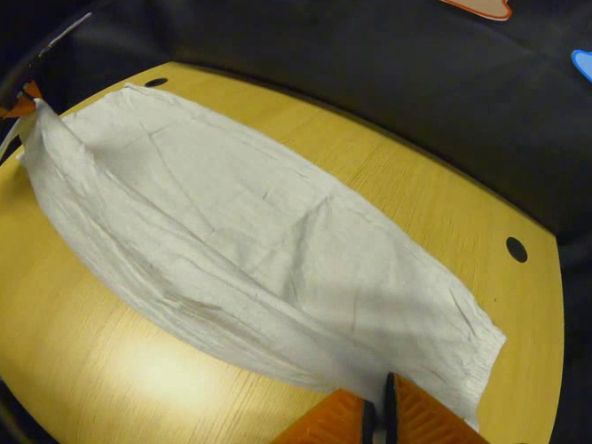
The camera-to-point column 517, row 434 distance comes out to 16.2 centimetres.
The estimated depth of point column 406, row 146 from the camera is 42.1 centimetres.
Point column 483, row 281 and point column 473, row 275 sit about 1.9 centimetres from each other.
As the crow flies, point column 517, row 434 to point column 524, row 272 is 27.7 centimetres.
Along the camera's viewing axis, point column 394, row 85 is 32.8 centimetres out.
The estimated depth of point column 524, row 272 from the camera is 31.4 centimetres.
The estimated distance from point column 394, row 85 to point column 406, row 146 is 12.9 centimetres.
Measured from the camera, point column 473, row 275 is 29.7 centimetres away.
